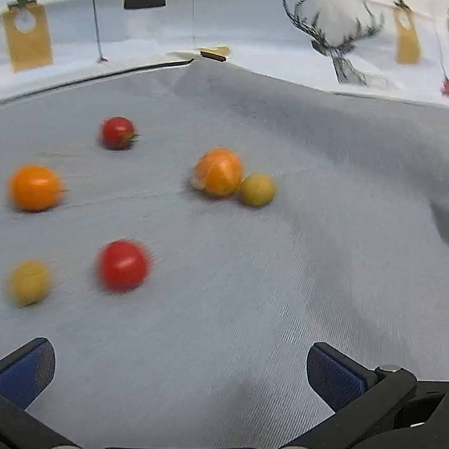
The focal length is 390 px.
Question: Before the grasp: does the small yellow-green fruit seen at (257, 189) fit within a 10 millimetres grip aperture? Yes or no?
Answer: No

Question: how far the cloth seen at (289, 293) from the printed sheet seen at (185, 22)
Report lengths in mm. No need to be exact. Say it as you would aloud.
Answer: Four hundred thirty-two millimetres

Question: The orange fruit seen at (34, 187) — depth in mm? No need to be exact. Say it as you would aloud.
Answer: Two hundred sixty-seven millimetres

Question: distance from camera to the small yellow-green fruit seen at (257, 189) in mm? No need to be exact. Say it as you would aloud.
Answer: Two hundred eighty-six millimetres

